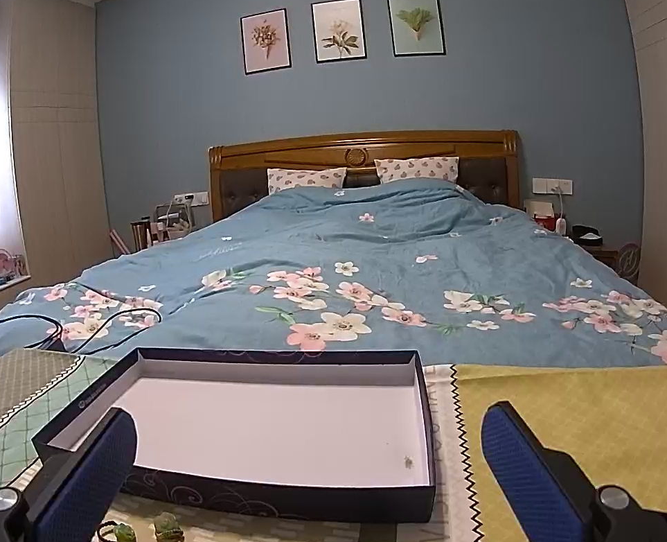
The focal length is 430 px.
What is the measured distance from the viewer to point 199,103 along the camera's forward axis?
2480 mm

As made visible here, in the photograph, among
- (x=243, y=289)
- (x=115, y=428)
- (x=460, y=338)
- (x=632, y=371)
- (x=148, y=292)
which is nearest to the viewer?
(x=115, y=428)

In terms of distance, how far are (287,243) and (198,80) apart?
181.1 cm

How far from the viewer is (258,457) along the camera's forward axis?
0.296 metres

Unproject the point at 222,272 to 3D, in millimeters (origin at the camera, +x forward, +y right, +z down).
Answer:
(1045, -277, 3)

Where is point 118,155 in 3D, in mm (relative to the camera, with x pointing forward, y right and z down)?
(2683, -1514, -843)

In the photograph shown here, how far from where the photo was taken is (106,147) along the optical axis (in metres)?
2.687

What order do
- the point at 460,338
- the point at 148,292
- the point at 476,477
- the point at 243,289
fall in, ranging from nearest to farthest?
the point at 476,477, the point at 460,338, the point at 243,289, the point at 148,292

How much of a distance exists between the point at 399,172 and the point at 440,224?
52.4 centimetres

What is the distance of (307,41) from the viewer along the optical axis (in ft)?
7.413

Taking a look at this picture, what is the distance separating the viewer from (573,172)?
2149 millimetres

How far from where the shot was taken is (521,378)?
0.365 m

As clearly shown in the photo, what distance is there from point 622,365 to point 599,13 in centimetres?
245.5

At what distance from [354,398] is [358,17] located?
7.882 feet

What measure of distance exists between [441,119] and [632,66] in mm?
1327

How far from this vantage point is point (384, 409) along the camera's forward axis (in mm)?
353

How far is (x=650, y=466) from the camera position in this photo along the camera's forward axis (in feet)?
0.741

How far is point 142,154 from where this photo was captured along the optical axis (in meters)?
2.647

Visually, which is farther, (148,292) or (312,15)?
(312,15)

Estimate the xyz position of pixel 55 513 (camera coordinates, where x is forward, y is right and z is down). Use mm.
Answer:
(58, -52, 45)

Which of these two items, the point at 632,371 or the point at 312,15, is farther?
the point at 312,15

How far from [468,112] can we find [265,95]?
3.900 feet

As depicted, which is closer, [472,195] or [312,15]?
[472,195]
